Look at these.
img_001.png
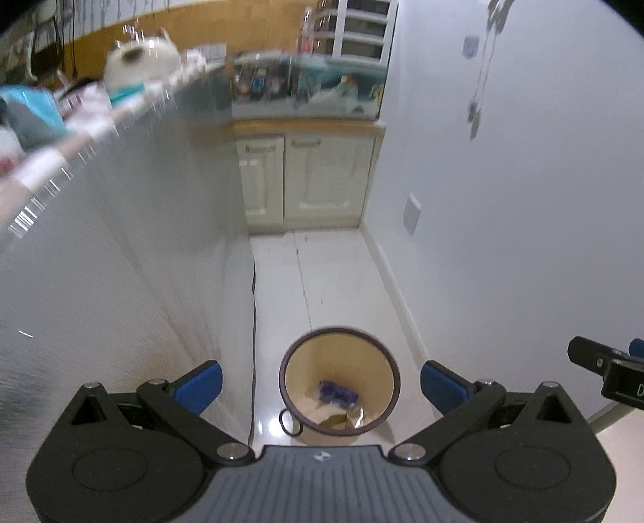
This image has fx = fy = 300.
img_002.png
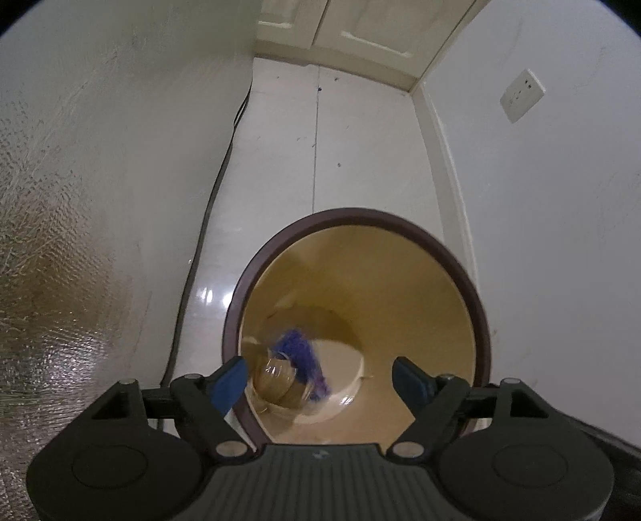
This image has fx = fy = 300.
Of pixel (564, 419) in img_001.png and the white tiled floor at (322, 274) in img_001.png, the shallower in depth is pixel (564, 419) in img_001.png.
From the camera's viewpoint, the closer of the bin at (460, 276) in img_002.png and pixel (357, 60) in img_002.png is the bin at (460, 276) in img_002.png.
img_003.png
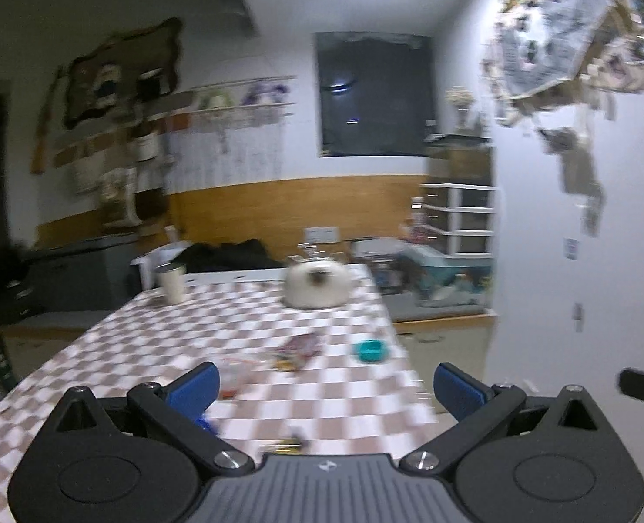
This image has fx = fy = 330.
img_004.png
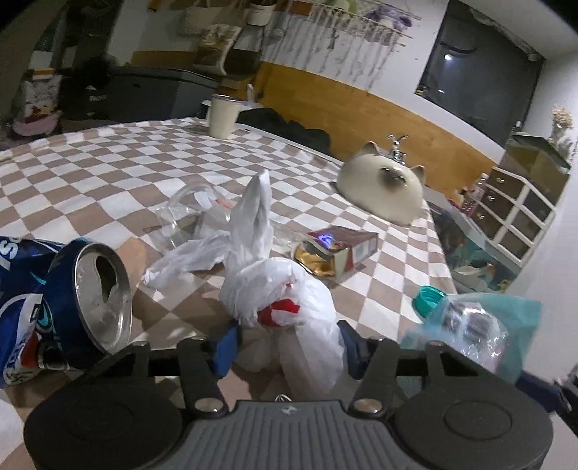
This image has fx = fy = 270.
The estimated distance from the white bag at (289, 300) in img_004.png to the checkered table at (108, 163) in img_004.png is 36.1 centimetres.
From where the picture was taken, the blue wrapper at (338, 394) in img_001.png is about 79.3 centimetres away.
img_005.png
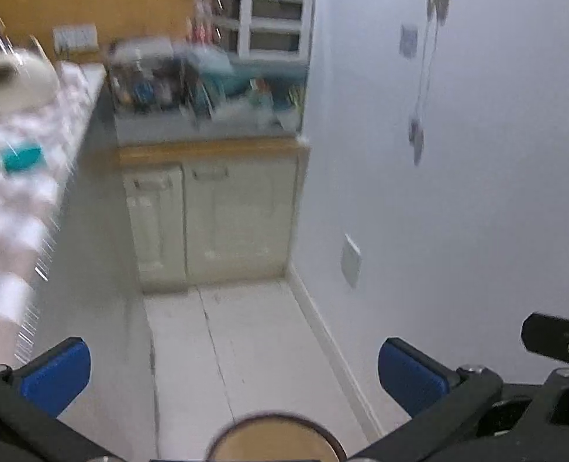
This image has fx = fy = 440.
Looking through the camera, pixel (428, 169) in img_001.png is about 76.9 centimetres away.
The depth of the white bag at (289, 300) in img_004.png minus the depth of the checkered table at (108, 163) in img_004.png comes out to -18.4 centimetres.
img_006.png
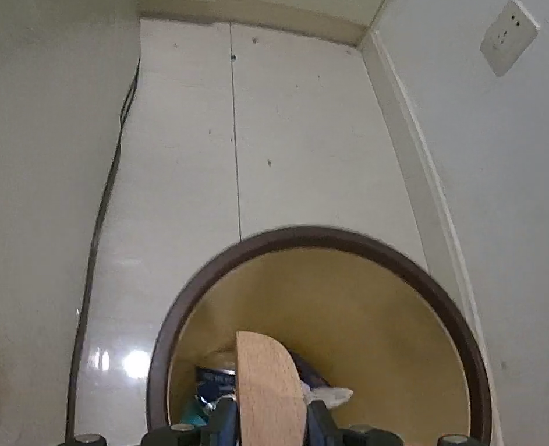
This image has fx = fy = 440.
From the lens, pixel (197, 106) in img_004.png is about 134.7 centimetres away.
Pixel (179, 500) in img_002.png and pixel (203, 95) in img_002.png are 41.3 centimetres apart.
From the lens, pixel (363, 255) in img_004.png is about 26.7 centimetres away.
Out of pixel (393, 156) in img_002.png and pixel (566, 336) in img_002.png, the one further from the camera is pixel (393, 156) in img_002.png.
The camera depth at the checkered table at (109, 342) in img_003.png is 60.4 centimetres.
